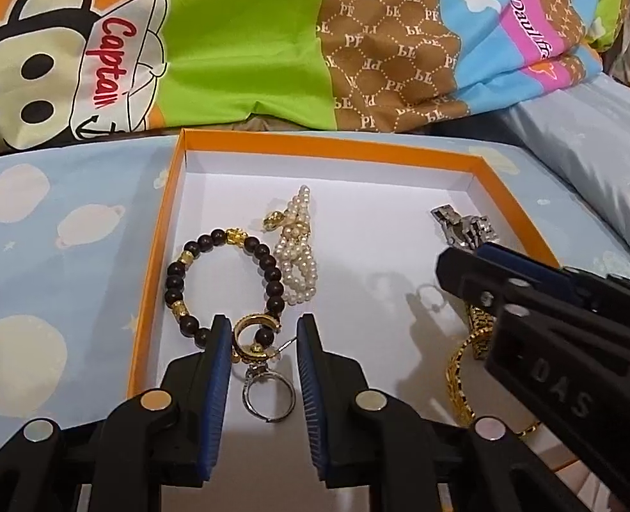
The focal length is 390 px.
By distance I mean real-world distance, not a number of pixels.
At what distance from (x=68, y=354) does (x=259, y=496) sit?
0.10 m

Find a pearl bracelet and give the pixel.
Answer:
[298,248]

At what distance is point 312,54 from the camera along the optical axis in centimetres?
29.5

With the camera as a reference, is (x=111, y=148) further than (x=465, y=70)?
No

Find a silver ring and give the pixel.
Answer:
[268, 393]

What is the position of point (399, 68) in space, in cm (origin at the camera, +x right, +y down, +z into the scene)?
(8.2, -16.9, 32.7)

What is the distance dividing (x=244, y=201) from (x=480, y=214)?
0.16 metres

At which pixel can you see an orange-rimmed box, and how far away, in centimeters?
(390, 146), 24.6 centimeters

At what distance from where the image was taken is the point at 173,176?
0.618 ft

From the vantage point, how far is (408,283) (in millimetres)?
204

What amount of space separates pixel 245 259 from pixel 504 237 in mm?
165

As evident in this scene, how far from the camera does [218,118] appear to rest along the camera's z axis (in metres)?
0.28

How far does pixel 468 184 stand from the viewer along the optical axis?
0.27 m

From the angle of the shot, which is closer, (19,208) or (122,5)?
(19,208)

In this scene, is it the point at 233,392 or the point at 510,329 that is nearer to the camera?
the point at 510,329

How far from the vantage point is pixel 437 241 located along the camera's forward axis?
0.23 metres

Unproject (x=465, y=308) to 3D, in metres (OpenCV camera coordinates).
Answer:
(0.081, 0.029, 0.200)

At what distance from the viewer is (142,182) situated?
0.701 ft

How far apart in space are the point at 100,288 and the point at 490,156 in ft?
1.09

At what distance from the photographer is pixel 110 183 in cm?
20.9

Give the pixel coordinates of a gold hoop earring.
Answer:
[253,342]

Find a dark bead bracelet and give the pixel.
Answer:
(185, 285)
